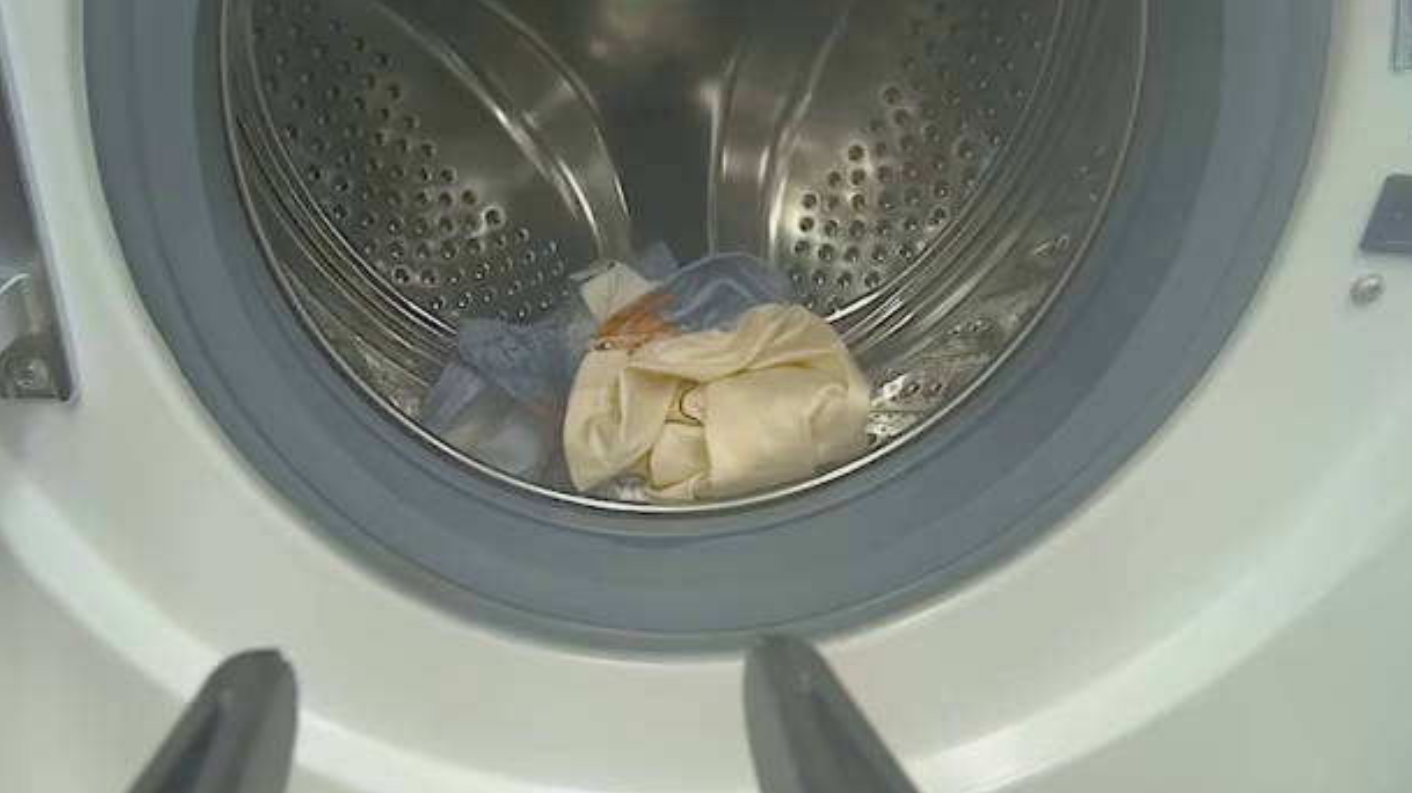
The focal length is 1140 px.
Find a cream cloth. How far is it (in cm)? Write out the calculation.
Pixel: (710, 409)
Endpoints: (563, 446), (861, 375)
Apparent size = sqrt((861 - 563)^2 + (446 - 375)^2) = 306 px
Actual size: about 11.6 cm
Depth = focal length * actual size / apparent size = 1140 * 11.6 / 306 = 43.2 cm
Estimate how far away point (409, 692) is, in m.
0.394
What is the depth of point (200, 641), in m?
0.381
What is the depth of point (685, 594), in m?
0.379
